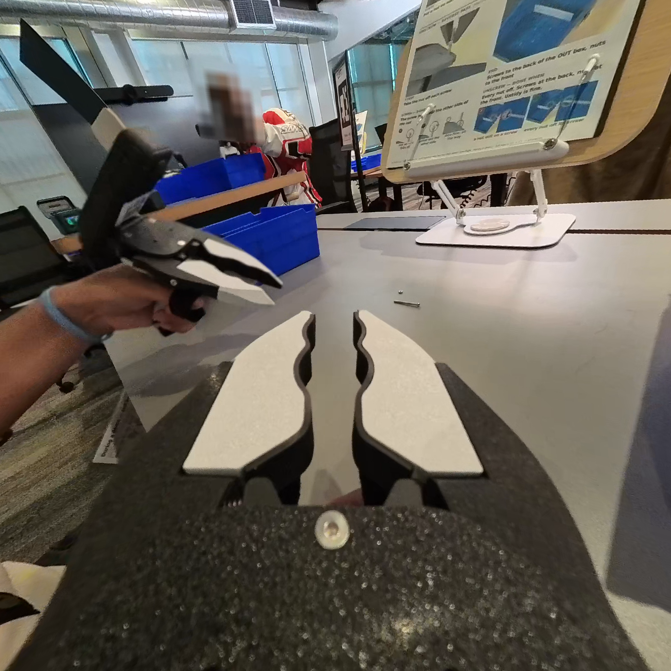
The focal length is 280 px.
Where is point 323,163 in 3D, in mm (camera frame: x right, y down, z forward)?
(-76, -1058, 1734)

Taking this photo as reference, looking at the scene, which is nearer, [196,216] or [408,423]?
[408,423]

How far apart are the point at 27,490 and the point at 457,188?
11.350 ft

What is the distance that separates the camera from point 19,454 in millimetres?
1416

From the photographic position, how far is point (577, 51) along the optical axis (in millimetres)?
317

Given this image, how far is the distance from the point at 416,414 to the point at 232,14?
5.861 m

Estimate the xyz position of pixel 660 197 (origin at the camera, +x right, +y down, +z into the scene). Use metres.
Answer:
(1.243, -0.529, 1.077)

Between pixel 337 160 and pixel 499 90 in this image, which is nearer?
pixel 499 90

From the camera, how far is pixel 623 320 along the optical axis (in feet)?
0.817

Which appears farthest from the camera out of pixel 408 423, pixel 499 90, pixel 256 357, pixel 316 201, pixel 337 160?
pixel 337 160

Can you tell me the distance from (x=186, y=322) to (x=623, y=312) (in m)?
0.436

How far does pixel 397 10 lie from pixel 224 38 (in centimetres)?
269.4

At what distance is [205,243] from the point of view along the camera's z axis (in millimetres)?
302

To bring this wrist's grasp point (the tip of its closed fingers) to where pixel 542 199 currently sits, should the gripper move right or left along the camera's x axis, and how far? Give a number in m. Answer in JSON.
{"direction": "right", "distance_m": 0.320}

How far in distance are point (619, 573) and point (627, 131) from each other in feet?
1.318

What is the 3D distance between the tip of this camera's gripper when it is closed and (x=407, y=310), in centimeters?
22.1

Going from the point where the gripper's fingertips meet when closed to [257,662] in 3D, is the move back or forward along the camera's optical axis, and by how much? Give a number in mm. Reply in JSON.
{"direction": "back", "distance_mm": 107}

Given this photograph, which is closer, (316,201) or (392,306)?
(392,306)

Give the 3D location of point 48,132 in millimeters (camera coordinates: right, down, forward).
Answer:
(-3015, -2129, 2960)

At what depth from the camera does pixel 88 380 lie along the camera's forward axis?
74.50 inches

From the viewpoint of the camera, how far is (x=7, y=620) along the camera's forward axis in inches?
7.84

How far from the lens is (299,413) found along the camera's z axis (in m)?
0.076

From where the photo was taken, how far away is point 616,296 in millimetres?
279

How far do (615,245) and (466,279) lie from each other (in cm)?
19.2

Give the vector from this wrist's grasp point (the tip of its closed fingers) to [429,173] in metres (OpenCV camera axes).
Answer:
(0.145, -0.239, 0.289)

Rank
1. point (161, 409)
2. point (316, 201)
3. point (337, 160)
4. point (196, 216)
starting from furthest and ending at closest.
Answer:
point (337, 160) > point (316, 201) > point (196, 216) > point (161, 409)

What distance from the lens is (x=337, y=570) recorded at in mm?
45
